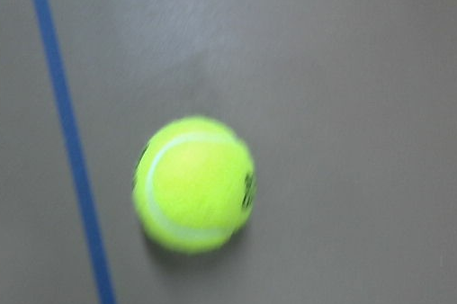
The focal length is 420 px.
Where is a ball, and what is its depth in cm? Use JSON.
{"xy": [194, 178], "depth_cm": 20.1}
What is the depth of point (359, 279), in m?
0.241
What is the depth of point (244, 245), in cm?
24.2
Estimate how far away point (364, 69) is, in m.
0.267
